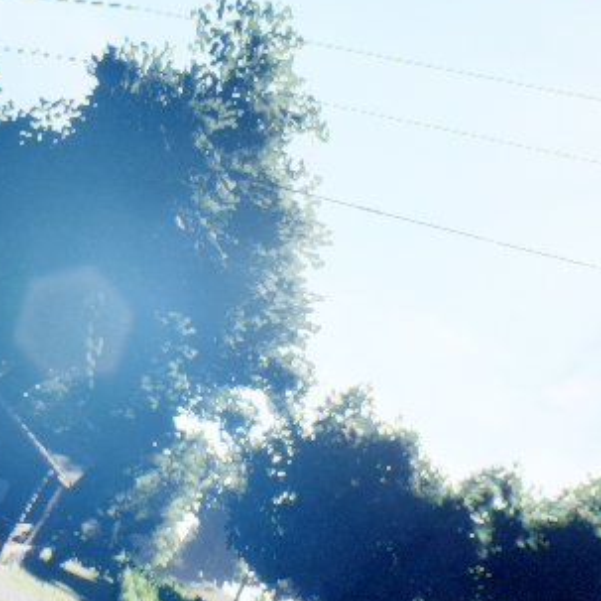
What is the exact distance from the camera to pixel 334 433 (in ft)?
194

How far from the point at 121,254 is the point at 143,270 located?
4.88 feet

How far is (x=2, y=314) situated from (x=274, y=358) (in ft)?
76.4

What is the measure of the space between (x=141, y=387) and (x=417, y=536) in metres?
28.1

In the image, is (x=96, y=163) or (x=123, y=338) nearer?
(x=96, y=163)

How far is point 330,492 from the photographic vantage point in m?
55.0

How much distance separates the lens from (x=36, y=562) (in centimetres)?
3655

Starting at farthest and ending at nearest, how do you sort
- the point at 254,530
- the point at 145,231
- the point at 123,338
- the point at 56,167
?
the point at 254,530 → the point at 123,338 → the point at 145,231 → the point at 56,167

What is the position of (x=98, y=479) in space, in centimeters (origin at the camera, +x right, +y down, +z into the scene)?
(-1273, 1110, 3841)

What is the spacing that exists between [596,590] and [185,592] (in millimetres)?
31964

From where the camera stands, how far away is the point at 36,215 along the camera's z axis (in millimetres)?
28709

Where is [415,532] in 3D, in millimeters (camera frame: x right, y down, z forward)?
(9345, 19636, 55773)

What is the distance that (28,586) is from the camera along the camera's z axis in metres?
26.4

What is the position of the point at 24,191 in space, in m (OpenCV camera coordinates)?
(-14.35, -5.65, 31.23)

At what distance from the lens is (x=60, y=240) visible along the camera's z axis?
29426mm

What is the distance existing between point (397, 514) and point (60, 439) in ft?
94.7

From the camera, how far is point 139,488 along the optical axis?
39.0 m

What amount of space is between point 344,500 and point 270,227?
88.6 feet

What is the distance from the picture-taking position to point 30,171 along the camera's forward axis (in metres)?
30.4

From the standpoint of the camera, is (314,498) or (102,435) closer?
(102,435)

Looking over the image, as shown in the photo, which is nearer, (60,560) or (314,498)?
(60,560)

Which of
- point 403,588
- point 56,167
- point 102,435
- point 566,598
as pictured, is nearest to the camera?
point 56,167

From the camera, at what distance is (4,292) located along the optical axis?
31.4m
